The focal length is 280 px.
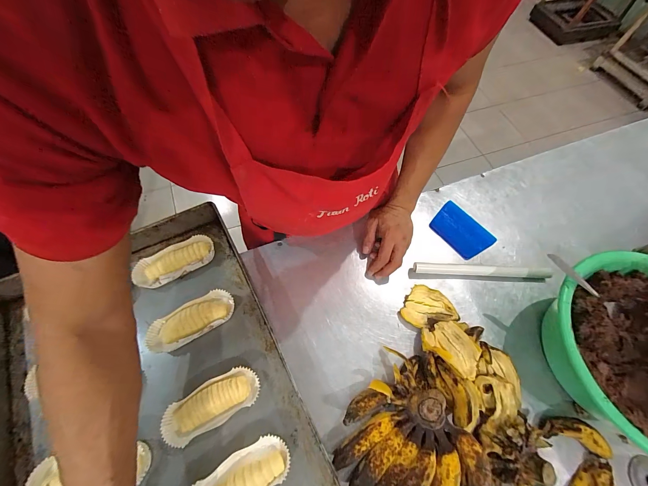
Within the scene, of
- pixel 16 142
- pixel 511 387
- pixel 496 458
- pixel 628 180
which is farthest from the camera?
pixel 628 180

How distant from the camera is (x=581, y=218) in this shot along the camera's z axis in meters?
0.671

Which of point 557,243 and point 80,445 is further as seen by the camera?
point 557,243

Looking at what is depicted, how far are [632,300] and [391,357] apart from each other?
0.396 metres

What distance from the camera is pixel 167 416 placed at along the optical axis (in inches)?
16.67

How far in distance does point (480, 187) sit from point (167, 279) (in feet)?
2.386

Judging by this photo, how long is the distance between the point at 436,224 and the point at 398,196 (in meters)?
0.130

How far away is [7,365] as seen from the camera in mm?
458

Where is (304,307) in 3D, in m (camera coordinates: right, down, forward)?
(-0.039, 0.124, 0.534)

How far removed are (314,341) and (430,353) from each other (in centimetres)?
20.2

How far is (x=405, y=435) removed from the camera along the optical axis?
1.369 feet

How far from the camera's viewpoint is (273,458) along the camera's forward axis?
1.348 feet

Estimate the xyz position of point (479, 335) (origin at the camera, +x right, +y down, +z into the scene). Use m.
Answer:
(0.279, 0.167, 0.502)

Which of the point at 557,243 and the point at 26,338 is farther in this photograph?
the point at 557,243

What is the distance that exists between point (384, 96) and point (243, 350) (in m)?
0.447

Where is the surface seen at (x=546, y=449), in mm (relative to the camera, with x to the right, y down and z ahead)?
(358, 334, 450)

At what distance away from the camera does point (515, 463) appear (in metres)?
0.403

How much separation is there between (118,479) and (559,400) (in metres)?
0.671

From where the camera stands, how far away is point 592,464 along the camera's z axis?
1.416ft

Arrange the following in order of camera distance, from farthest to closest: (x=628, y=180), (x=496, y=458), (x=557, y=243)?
(x=628, y=180), (x=557, y=243), (x=496, y=458)

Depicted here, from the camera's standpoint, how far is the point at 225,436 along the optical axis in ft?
1.433

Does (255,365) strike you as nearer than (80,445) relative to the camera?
No

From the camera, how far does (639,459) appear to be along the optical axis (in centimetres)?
43.7
